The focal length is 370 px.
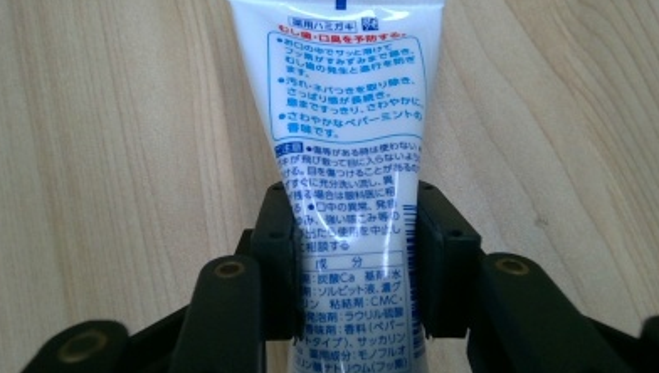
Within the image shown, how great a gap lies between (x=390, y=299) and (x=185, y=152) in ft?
0.256

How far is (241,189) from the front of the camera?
115mm

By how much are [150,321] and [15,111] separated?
80 millimetres

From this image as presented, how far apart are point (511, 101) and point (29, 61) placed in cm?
15.9

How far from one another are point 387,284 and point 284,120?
1.67 inches

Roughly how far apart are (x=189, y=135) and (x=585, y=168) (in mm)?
131

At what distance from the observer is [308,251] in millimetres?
79

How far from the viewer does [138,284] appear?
0.364 feet

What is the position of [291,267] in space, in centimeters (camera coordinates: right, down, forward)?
(-0.8, 1.6, 7.3)

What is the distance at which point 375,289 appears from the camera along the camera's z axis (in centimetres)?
7.8

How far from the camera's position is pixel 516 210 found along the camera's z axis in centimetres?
12.0

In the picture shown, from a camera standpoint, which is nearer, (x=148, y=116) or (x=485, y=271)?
(x=485, y=271)

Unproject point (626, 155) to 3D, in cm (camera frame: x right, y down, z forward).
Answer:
(10.0, -1.0, 12.5)

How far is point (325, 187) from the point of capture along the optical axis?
0.081m

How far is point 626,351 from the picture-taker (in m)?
0.060

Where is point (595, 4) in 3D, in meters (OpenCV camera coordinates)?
(0.093, -0.064, 0.129)

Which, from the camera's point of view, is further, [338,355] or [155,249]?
[155,249]

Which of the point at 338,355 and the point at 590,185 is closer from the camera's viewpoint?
the point at 338,355

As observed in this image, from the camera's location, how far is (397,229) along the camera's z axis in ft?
0.265

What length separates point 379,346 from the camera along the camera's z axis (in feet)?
0.253

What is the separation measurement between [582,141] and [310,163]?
10.0 cm
